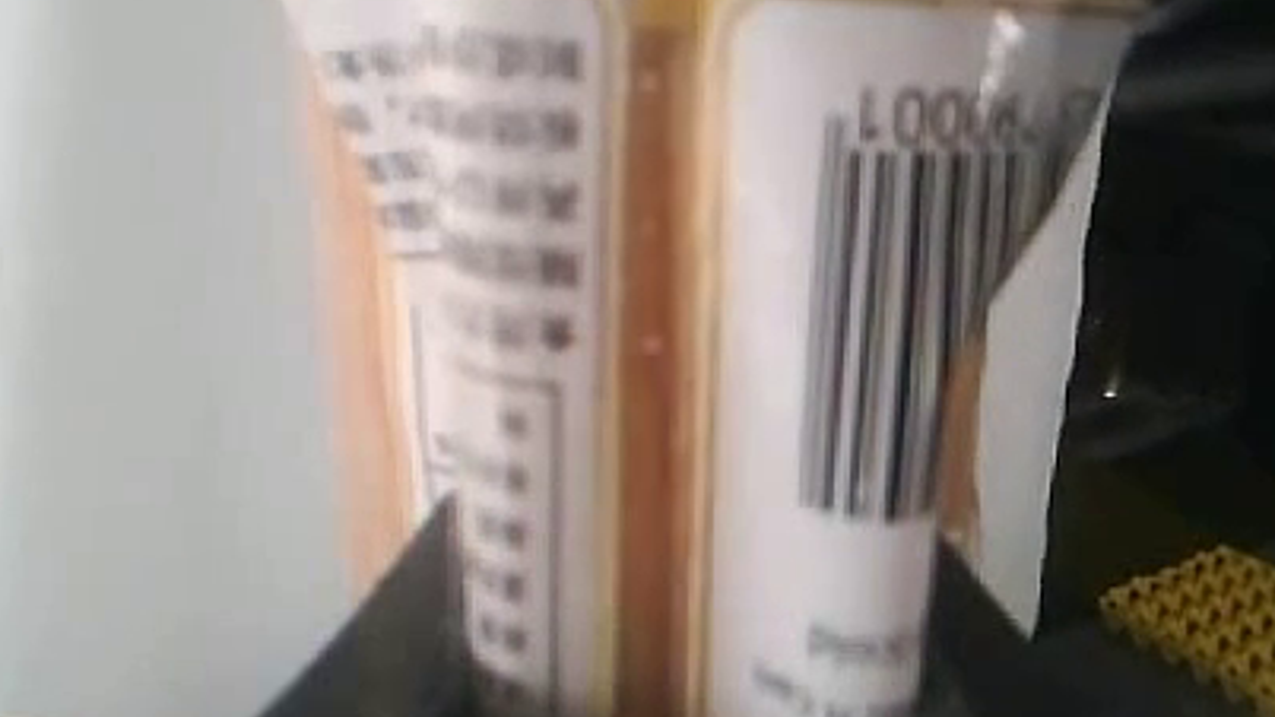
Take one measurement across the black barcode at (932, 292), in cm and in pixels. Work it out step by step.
True size ~ 1.9 cm
Endpoints: (916, 512), (943, 152)
Size in the image = sqrt((943 - 916)**2 + (512 - 152)**2) = 361 px
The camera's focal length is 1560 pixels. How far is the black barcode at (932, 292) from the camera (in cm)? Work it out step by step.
Distance from the camera = focal length * true size / size in the image = 1560 * 1.9 / 361 = 8.2 cm
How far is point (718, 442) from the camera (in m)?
0.08
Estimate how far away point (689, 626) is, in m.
0.08
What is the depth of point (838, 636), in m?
0.08
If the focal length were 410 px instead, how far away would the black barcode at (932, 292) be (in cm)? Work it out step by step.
Distance from the camera = focal length * true size / size in the image = 410 * 1.9 / 361 = 2.2 cm
